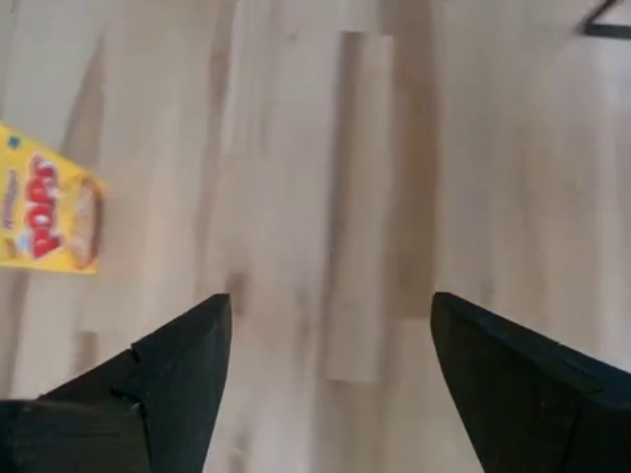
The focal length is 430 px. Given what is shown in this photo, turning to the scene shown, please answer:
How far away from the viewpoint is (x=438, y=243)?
336 mm

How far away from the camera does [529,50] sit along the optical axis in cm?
36.3

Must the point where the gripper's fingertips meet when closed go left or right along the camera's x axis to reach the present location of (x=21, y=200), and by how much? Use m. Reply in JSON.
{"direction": "left", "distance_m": 0.167}

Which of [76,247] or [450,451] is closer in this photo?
[76,247]

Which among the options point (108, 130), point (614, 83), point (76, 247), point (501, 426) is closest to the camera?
point (501, 426)

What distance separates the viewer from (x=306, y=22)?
0.354 meters

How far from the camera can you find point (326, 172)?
13.29 inches

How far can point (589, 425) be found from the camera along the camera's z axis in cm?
5.7

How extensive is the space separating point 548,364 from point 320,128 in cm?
29.6

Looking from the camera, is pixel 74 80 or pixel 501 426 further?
pixel 74 80

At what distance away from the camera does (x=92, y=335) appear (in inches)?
12.17

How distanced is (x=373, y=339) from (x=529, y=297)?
125 millimetres

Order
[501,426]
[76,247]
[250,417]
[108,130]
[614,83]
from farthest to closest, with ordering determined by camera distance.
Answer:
[614,83]
[108,130]
[250,417]
[76,247]
[501,426]

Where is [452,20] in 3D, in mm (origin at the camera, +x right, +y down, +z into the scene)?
(116, -183, 362)

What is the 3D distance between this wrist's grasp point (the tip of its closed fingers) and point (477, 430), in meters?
0.041

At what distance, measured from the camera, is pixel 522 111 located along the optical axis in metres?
0.356

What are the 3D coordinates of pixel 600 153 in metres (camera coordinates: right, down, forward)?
(0.232, -0.068, 0.355)

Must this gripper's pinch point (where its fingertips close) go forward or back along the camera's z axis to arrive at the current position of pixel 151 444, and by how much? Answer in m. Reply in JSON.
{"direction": "back", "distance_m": 0.048}

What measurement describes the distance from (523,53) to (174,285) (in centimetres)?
34.4

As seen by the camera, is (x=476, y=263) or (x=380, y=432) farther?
(x=476, y=263)

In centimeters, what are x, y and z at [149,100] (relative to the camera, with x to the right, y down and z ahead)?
(-13.4, -11.0, 33.6)

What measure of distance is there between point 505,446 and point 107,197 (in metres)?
0.322

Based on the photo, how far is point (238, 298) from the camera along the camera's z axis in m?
0.320

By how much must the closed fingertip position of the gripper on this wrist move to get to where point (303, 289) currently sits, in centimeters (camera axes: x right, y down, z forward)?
(-1.5, 2.2, 21.5)

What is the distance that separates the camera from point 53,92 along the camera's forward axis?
331 mm

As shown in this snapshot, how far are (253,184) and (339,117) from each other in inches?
3.49

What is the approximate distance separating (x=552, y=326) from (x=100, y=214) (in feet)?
1.178
